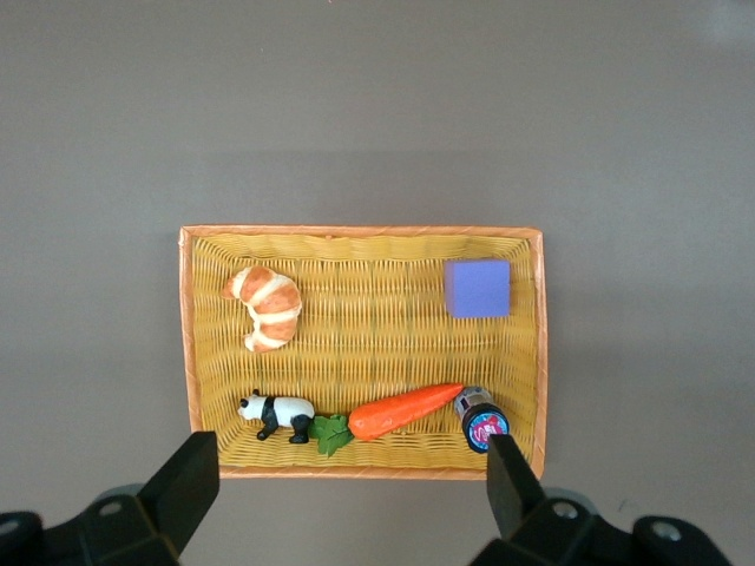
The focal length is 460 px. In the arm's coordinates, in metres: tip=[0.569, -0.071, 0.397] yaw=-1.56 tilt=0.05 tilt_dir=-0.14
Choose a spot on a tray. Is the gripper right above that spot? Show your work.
Tray: at (366, 330)
Going straight down, the gripper lands at: (371, 325)
Gap right in the picture ≈ -0.007 m
Gap up in the picture ≈ -0.006 m
Picture right, in the arm's axes = (cos(yaw), sin(yaw)) = (cos(-1.56), sin(-1.56)) = (0.011, -1.000)
Picture up, in the arm's axes = (-sin(yaw), cos(yaw)) = (1.000, 0.011)
Move = gap right · picture right + gap up · picture up = -0.007 · (0.011, -1.000) + (-0.006) · (1.000, 0.011) = (-0.006, 0.007) m
New position = tip + move = (0.569, -0.071) + (-0.006, 0.007) = (0.563, -0.064) m
Length of the move = √((-0.006)² + 0.007²) = 0.009 m
Lined up (within 0.02 m)? 0.009 < 0.02, so yes
